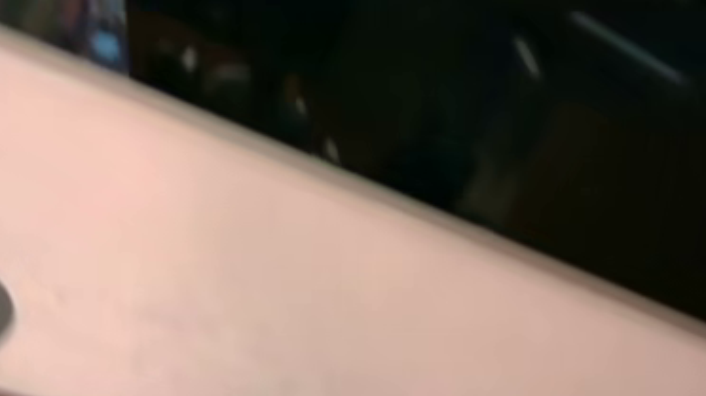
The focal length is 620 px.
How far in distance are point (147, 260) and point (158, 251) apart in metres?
0.017

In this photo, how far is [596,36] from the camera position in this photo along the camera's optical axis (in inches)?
30.59

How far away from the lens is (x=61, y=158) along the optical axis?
0.618 m

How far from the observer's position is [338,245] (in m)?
0.730

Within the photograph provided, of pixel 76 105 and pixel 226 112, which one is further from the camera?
pixel 226 112

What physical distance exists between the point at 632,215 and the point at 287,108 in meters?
0.487

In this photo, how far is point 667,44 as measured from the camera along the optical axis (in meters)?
0.806

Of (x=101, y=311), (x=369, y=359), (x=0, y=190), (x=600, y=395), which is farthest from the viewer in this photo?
(x=600, y=395)

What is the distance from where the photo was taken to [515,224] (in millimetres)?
806

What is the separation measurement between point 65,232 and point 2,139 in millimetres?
114

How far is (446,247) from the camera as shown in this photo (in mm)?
772

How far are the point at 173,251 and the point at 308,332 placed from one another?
19.3 cm

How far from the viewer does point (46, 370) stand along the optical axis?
65.7 centimetres

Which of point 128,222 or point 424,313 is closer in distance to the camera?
point 128,222

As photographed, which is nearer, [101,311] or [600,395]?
[101,311]

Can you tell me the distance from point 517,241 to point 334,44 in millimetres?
344

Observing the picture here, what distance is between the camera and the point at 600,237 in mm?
849

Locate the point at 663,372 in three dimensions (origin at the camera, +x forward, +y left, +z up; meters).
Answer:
(0.921, -0.442, -0.252)

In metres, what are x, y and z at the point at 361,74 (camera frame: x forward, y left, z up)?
(0.706, -0.007, 0.138)

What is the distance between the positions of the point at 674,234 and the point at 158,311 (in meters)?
0.690

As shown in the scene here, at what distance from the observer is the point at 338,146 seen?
0.716 meters

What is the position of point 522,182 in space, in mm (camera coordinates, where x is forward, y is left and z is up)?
(796, -208, 18)

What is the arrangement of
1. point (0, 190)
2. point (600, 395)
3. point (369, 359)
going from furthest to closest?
point (600, 395) → point (369, 359) → point (0, 190)
